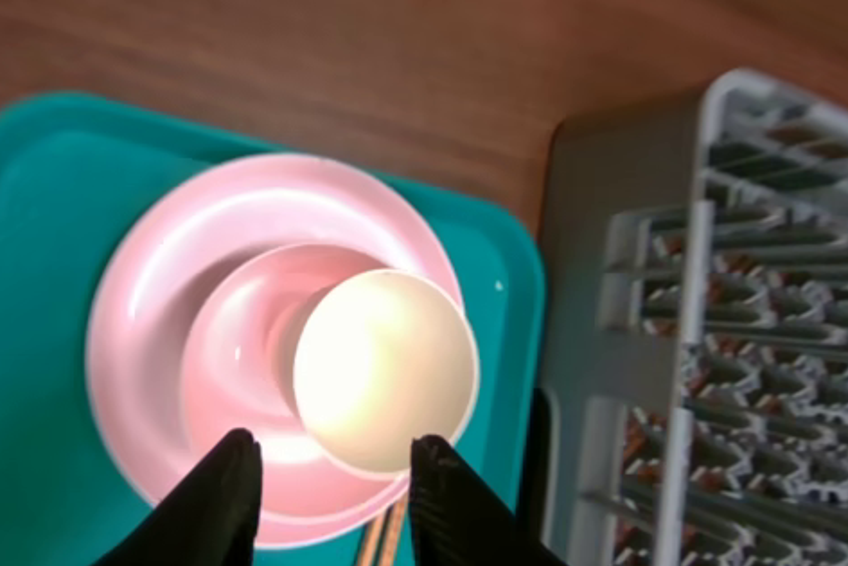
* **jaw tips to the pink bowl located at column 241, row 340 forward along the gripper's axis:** 6.4 inches
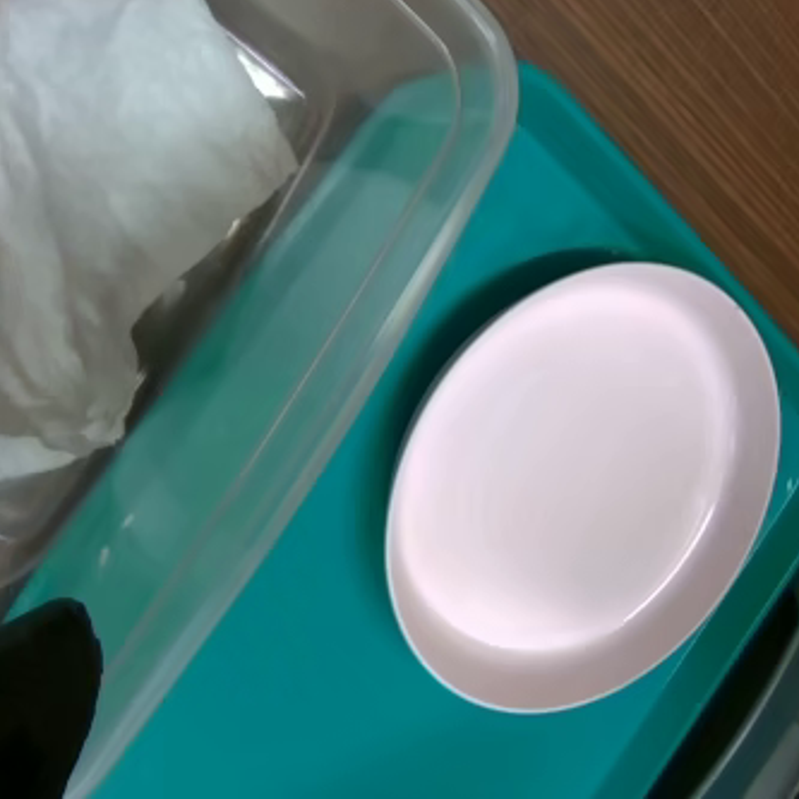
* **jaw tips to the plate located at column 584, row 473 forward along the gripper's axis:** 7.8 inches
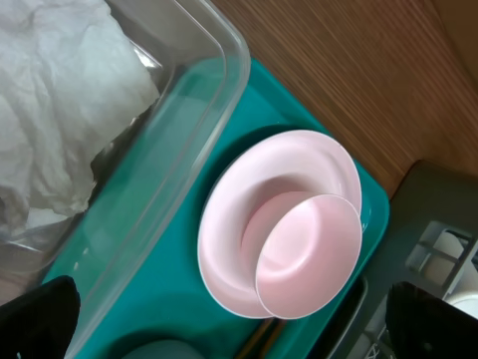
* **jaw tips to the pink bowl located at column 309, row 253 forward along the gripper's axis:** 8.0 inches
